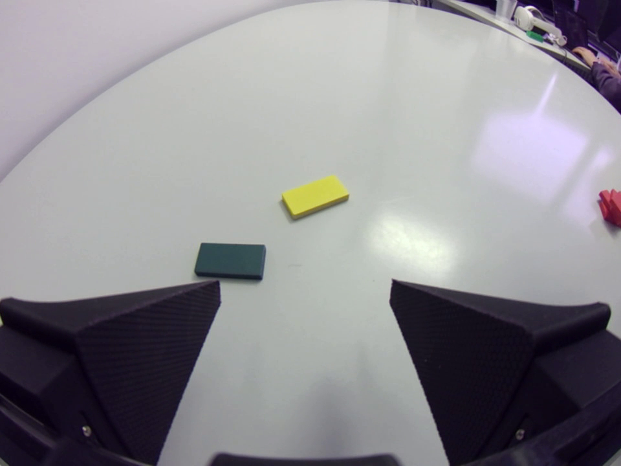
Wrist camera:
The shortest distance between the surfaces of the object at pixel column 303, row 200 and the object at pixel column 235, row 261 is 2.9 centimetres.
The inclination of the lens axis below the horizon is 56°.
